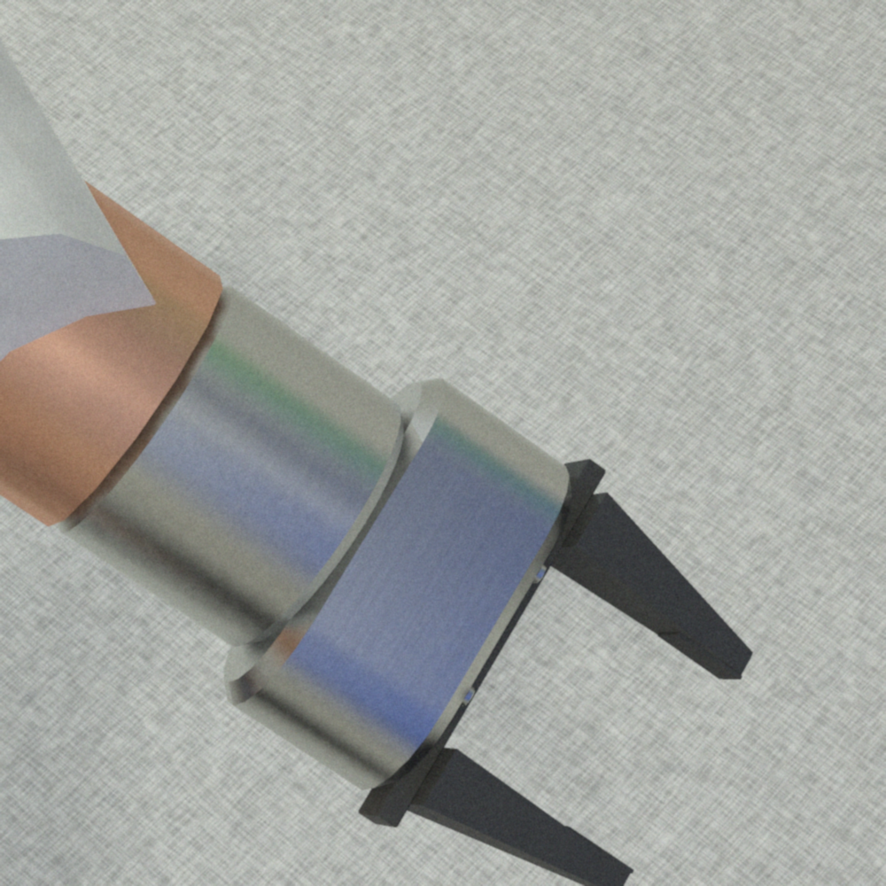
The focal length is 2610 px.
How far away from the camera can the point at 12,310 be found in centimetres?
55.2

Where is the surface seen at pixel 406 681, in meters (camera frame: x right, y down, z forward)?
(-0.008, 0.055, 0.597)

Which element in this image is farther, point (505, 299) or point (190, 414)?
point (505, 299)

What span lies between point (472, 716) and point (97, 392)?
3.057 ft

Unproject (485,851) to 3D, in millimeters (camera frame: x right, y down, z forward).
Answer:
(24, 225, 1434)

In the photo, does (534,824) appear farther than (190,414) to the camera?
Yes

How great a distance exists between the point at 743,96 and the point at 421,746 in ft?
3.881

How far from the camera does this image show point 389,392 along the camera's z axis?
5.251ft

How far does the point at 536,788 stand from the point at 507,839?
84.6cm

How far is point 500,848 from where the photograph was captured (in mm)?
633

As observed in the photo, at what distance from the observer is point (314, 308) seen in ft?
5.367

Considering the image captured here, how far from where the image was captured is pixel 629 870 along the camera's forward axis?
0.632m

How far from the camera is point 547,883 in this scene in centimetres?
142.4

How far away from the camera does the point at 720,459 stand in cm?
157.2

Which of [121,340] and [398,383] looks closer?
[121,340]

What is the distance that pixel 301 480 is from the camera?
0.581 m

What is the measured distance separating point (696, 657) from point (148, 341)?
168 mm

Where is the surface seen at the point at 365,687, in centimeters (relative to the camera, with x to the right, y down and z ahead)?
(-1.8, 5.6, 59.5)

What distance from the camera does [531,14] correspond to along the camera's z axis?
1.767 meters

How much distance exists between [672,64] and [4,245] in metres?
1.250

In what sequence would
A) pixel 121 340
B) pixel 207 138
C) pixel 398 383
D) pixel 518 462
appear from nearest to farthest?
pixel 121 340 → pixel 518 462 → pixel 398 383 → pixel 207 138

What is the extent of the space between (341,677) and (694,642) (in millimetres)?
98

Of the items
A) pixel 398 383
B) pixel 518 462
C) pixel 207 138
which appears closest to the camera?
pixel 518 462
